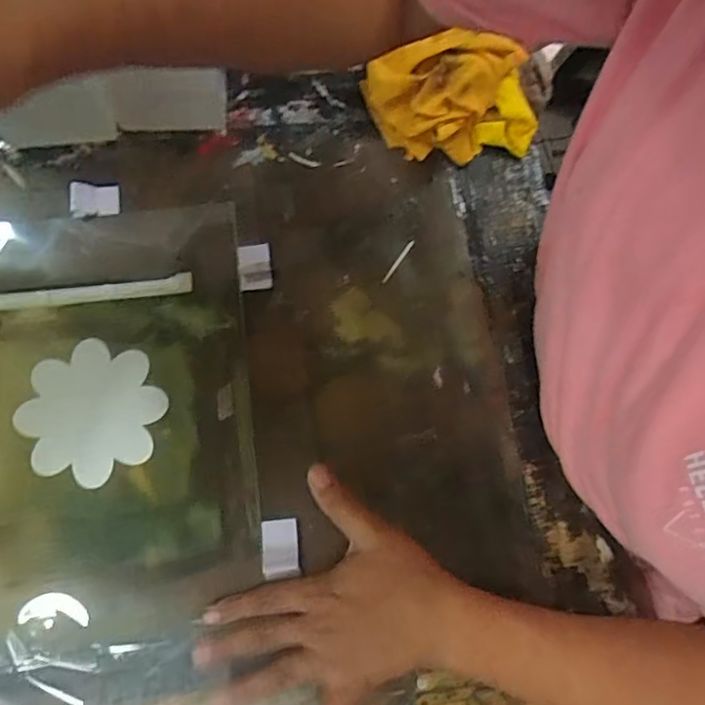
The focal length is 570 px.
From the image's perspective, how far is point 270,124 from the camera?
1.729ft

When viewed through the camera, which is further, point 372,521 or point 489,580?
point 489,580

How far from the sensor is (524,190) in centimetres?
52.3

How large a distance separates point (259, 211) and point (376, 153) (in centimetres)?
12.0

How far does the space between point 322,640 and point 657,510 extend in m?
0.23

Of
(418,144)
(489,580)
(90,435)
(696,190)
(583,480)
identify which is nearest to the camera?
(696,190)

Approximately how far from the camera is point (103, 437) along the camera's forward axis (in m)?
0.45

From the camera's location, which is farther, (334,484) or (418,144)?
(418,144)

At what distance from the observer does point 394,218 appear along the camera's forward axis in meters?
0.53

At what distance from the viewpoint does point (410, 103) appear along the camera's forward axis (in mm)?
505

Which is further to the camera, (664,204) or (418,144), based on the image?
(418,144)

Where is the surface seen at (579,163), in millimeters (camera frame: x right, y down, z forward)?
(133, -111, 337)

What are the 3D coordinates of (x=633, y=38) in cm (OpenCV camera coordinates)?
(13.3, -14.9, 27.1)

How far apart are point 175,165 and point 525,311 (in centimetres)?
33.6

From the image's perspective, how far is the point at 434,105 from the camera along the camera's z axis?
19.53 inches

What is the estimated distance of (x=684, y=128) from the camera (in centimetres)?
25.4

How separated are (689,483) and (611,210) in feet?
0.47

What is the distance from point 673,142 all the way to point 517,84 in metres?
0.31

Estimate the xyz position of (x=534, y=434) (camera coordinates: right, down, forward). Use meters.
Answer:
(0.149, 0.067, 0.470)

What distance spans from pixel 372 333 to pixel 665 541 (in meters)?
0.38

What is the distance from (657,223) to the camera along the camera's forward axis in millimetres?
278

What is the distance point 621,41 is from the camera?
27.7cm

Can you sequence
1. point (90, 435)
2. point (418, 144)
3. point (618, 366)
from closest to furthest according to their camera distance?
point (618, 366), point (90, 435), point (418, 144)
